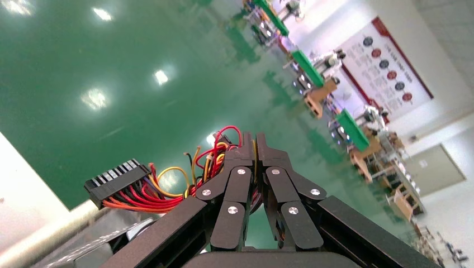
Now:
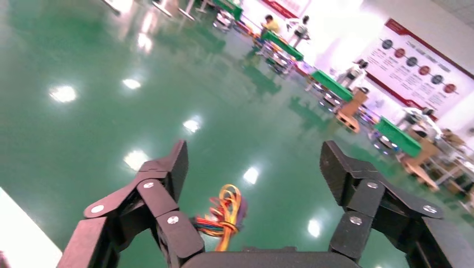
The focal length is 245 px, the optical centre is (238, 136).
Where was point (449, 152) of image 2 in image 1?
[390, 152]
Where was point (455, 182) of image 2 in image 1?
[386, 179]
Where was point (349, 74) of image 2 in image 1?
[326, 61]
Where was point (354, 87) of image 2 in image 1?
[327, 75]
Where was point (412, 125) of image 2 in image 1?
[367, 123]
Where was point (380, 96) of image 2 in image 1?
[348, 89]
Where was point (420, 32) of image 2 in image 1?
[399, 38]
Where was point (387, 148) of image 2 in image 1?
[341, 138]
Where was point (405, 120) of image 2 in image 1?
[363, 117]
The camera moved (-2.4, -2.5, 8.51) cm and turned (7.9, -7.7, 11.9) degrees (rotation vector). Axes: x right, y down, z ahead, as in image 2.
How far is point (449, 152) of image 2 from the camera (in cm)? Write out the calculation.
In image 1: (390, 152)
Lens distortion: small
Corrected for the turn = (390, 152) rotated by (-7.9, 7.7, -11.9) degrees = (446, 150)
Parallax in x = 446 − 449 = -3 px, too small to triangulate
Estimated depth ≈ 497.7 cm
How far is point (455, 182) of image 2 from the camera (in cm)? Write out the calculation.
In image 1: (386, 179)
Lens distortion: small
Corrected for the turn = (386, 179) rotated by (-7.9, 7.7, -11.9) degrees = (451, 181)
Parallax in x = 451 − 455 = -4 px, too small to triangulate
Estimated depth ≈ 512.9 cm
